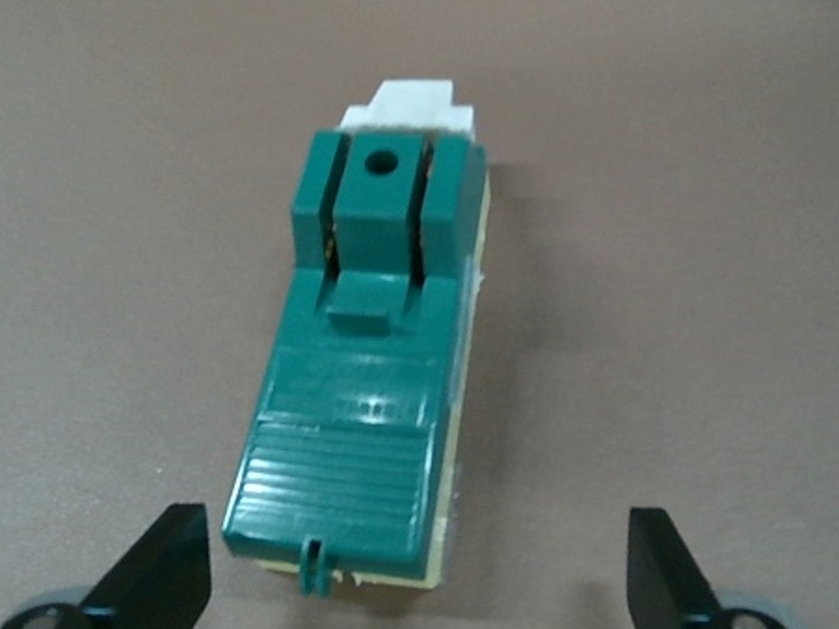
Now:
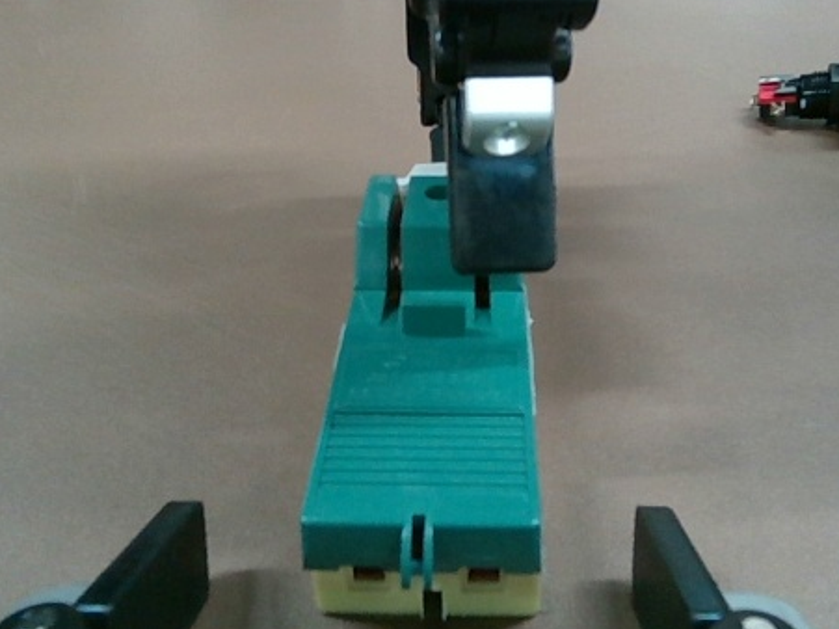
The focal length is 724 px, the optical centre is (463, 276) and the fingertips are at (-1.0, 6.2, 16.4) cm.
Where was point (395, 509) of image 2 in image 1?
[298, 530]
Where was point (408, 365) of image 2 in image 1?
[330, 370]
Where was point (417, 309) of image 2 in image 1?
[340, 313]
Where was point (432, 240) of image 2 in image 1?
[364, 231]
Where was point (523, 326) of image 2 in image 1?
[450, 318]
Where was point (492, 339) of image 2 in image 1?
[412, 341]
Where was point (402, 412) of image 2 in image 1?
[317, 425]
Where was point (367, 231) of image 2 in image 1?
[301, 218]
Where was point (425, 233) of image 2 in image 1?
[356, 224]
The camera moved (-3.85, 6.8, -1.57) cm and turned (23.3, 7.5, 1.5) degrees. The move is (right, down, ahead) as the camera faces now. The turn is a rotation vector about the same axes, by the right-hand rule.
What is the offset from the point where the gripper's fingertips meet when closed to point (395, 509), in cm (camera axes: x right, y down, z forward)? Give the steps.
Match in image 1: (298, 530)
Lens distortion: small
Corrected for the turn = (298, 530) rotated by (-23.3, -7.5, -1.5) degrees = (142, 976)
Shift in y = 976 - 509 = 467 px
Pixels from centre = 976 - 276 = 700 px
Depth = (focal length × move down - pixels from centre × move ahead) / shift = (724 × 6.8 - 700 × (-1.57)) / 467 = (4923.2 - (-1099)) / 467 = 6022.2 / 467 = 12.9 cm
Right of the camera = (x - centre x) × depth / focal length = (395 - 463) × 12.9 / 724 = -1.2 cm
Down from the camera = (y - centre y) × depth / focal length = (509 - 276) × 12.9 / 724 = 4.2 cm
Offset = (right, down, depth) - fingertips = (-1.2, 4.2, 12.9) - (-1.0, 6.2, 16.4) = (-0.2, -2.0, -3.5) cm
Between the fingers? no
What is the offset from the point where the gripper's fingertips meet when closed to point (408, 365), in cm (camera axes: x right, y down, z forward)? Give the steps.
Match in image 1: (330, 370)
Lens distortion: small
Corrected for the turn = (330, 370) rotated by (-23.3, -7.5, -1.5) degrees = (205, 723)
Shift in y = 723 - 365 = 358 px
Pixels from centre = 723 - 276 = 447 px
Depth = (focal length × move down - pixels from centre × move ahead) / shift = (724 × 6.8 - 447 × (-1.57)) / 358 = (4923.2 - (-701.79)) / 358 = 5624.99 / 358 = 15.7 cm
Right of the camera = (x - centre x) × depth / focal length = (408 - 463) × 15.7 / 724 = -1.2 cm
Down from the camera = (y - centre y) × depth / focal length = (365 - 276) × 15.7 / 724 = 1.9 cm
Offset = (right, down, depth) - fingertips = (-1.2, 1.9, 15.7) - (-1.0, 6.2, 16.4) = (-0.2, -4.3, -0.7) cm
Between the fingers? no
